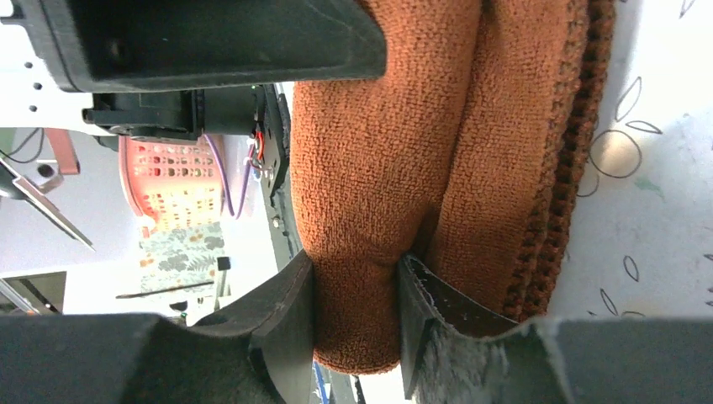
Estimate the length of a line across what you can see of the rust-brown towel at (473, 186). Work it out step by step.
Actual span ≈ 8.5 cm
Edges: (293, 186), (575, 186)
Apparent span = 575 − 293 = 282 px
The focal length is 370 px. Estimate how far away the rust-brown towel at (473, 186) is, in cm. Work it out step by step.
Depth = focal length × actual span / apparent span = 370 × 8.5 / 282 = 11.2 cm
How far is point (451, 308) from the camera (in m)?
0.081
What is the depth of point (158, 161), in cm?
66.5
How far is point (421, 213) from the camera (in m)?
0.114
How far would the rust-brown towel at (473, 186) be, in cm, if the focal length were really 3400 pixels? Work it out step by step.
Depth = focal length × actual span / apparent span = 3400 × 8.5 / 282 = 102.5 cm
